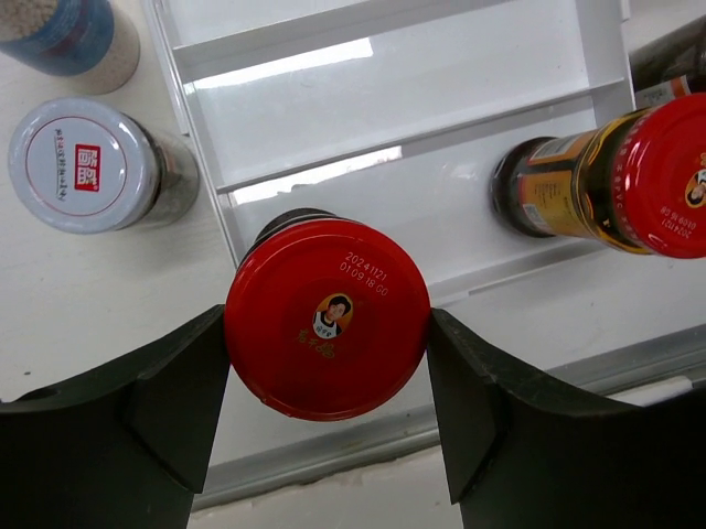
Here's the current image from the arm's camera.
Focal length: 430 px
Operator: Which sits closer to the camera, the white tray or the blue-labelled jar @ [66, 33], in this frame? Tell me briefly.
Robot: I'd say the blue-labelled jar.
Operator: What's the z-distance of the red-capped jar @ [328, 299] from the camera? Tell me briefly.
Robot: Somewhere near 0.131m.
Operator: I'm curious how wide the red-capped jar @ [328, 299] is. Tell me briefly.
Robot: I'd put it at 0.063m.
Operator: How far does the short grey-capped jar @ [89, 165] lie from the point of view of this shot? Tell me briefly.
Robot: Depth: 0.194m.
Operator: Determine the distance from the white tray @ [441, 89] to the short grey-capped jar @ [89, 165]. Tell me briefly.
Robot: approx 0.217m
